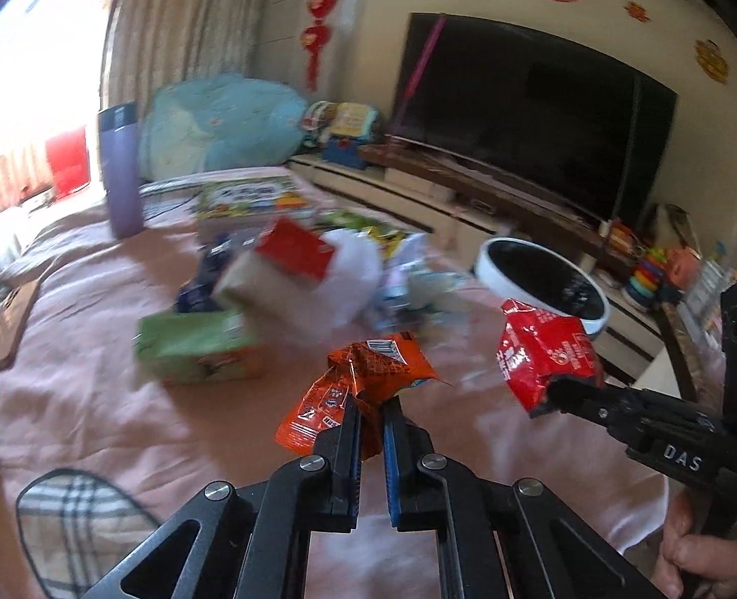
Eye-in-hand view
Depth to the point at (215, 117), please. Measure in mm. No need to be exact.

1400 mm.

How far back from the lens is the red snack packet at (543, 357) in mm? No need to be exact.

162 mm.

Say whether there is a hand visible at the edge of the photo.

Yes, at the lower right.

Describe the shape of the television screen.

The television screen is a wide, flat rectangle.

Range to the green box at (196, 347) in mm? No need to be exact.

166 mm.

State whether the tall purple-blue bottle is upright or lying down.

Upright.

